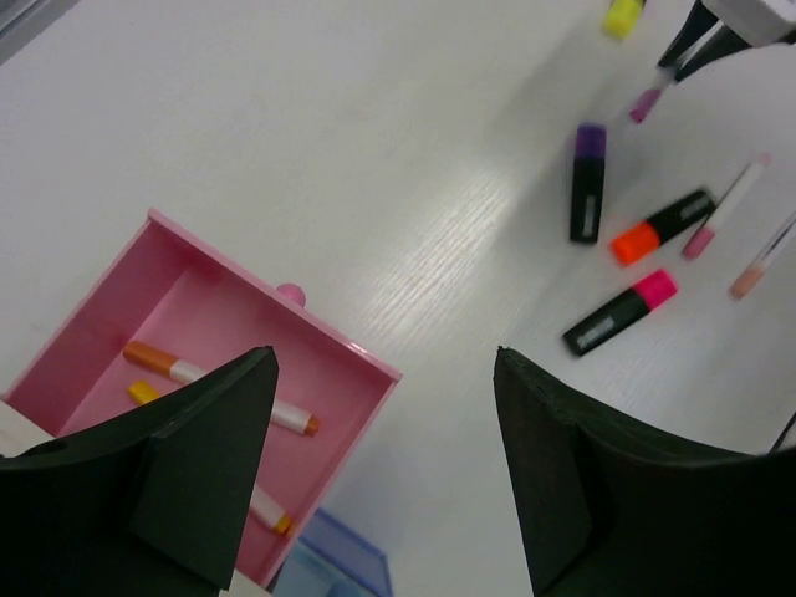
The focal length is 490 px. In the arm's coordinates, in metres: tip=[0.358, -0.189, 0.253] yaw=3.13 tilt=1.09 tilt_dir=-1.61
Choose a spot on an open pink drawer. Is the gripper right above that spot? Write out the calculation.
Open pink drawer: pixel (336, 342)
Where the gripper would land: (379, 379)
Offset right in the picture ~ -0.022 m
Offset up in the picture ~ 0.019 m
Picture right, in the arm's axes = (cos(yaw), sin(yaw)) = (cos(3.13), sin(3.13)) = (-1.000, 0.012)
Picture up, in the arm's axes = (-sin(yaw), cos(yaw)) = (-0.012, -1.000)
Move = offset right * picture right + offset up * picture up = -0.022 * (-1.000, 0.012) + 0.019 * (-0.012, -1.000) = (0.022, -0.019) m
New position = tip + move = (0.358, -0.189) + (0.022, -0.019) = (0.380, -0.208) m
Length of the move = sqrt(0.022**2 + (-0.019)**2) = 0.029 m
Lined up (within 0.02 m)? 0.029 >= 0.02, so no
